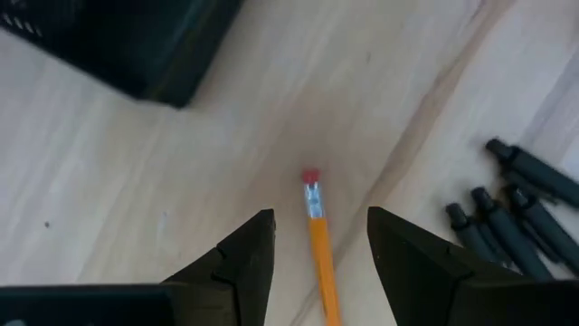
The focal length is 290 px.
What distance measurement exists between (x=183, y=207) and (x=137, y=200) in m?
0.020

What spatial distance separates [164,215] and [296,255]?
60 millimetres

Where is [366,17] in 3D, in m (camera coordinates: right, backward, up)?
(0.030, -0.115, 0.059)

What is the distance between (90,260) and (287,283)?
8.7 cm

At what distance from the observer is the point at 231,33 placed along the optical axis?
114 mm

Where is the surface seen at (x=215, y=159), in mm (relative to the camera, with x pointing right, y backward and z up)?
(-32, -122, 3)

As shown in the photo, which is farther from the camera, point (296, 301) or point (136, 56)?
point (296, 301)

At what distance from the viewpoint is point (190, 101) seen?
0.118 metres

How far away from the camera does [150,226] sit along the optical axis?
125 mm

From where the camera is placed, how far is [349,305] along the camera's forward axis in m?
0.135

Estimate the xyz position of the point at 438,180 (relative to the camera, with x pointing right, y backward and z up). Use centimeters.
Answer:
(6.4, -12.7, -0.6)

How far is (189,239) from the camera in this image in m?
0.127

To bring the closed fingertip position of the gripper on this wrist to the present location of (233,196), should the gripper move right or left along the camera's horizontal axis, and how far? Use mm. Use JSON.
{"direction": "left", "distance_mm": 35}

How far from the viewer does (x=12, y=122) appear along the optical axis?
116 millimetres

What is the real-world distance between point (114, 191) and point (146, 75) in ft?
0.164

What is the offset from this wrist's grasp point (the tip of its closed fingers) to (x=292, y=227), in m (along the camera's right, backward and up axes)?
(-0.010, -0.018, -0.008)

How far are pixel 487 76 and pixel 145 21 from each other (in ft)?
0.455

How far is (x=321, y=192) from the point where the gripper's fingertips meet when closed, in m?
0.018

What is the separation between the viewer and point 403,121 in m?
0.123

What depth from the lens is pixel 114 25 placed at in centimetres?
11.1

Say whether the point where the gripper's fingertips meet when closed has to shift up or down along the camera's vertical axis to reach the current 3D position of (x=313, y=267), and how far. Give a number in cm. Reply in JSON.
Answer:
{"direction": "down", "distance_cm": 2.6}

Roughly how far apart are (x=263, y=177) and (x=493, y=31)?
4.40 inches

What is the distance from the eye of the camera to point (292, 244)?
0.129 m
